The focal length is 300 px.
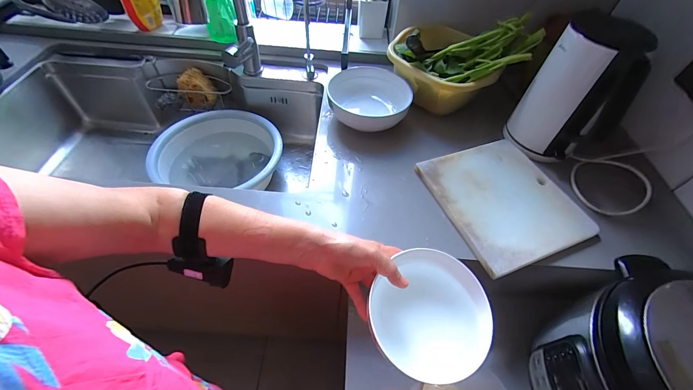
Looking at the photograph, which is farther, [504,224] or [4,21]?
[4,21]

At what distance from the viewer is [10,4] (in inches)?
33.50

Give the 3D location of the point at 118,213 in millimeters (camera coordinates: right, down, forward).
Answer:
(-221, 18, 295)

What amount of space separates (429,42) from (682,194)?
0.614 metres

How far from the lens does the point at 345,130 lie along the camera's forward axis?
675 mm

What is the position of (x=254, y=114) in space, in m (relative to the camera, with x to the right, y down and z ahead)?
(-0.257, -0.225, 0.855)

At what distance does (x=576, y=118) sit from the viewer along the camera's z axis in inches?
22.11

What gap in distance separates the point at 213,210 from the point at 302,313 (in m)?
0.736

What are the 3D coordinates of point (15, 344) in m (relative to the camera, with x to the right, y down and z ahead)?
(-0.175, 0.079, 0.161)

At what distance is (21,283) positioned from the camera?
0.207m

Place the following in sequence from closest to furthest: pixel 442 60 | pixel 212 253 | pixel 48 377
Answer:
pixel 48 377 → pixel 212 253 → pixel 442 60

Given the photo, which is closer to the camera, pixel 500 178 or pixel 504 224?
pixel 504 224

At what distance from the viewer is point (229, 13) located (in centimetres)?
82.1

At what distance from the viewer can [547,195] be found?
0.574m

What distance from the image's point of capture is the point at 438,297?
1.327 feet

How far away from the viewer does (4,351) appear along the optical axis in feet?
0.512

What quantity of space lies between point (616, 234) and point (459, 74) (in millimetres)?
418

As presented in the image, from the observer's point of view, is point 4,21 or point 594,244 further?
point 4,21

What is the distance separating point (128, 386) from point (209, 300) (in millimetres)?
798

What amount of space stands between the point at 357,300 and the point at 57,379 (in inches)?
11.37

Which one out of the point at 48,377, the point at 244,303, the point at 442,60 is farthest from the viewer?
the point at 244,303

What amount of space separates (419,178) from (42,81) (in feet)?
3.481

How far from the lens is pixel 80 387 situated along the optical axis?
17.0 cm
